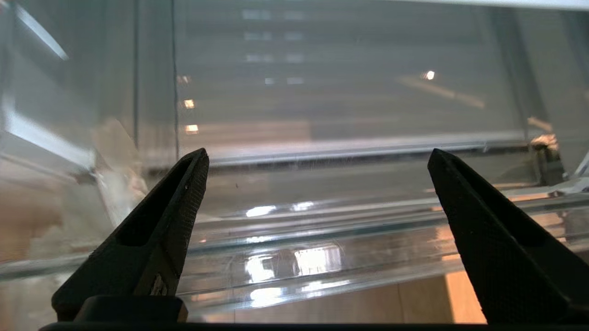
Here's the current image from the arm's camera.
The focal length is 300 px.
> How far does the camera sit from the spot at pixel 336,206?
about 308 mm
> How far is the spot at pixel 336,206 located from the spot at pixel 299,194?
about 40 mm
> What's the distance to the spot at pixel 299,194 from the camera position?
about 302 mm
